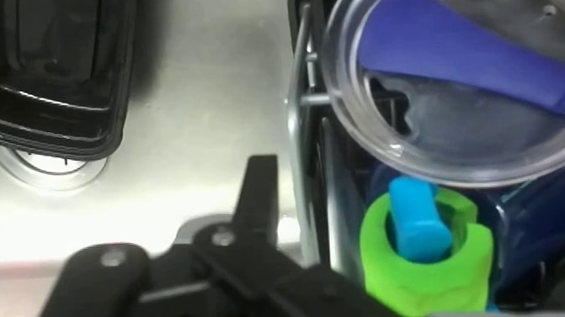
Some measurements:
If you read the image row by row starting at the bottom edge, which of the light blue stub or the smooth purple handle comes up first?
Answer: The light blue stub.
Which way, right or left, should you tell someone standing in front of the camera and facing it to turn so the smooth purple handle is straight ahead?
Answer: Left.
